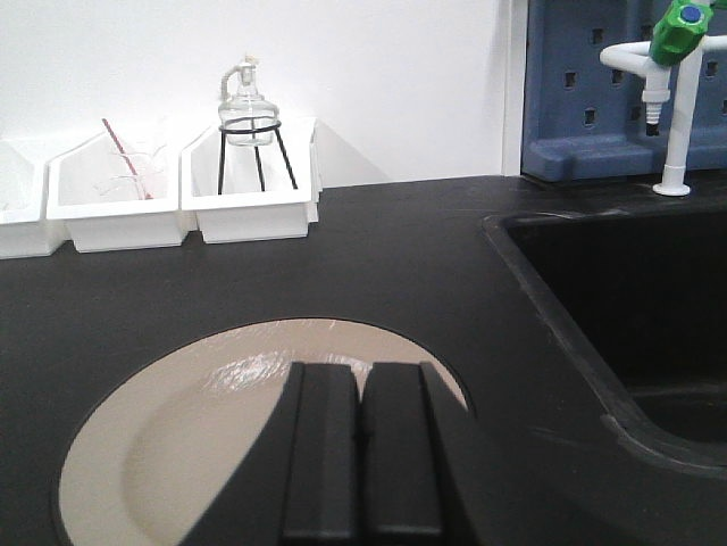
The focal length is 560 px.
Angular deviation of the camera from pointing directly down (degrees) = 64
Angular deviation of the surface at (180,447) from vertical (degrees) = 79
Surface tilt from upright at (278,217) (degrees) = 13
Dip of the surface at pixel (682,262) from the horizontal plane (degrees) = 87
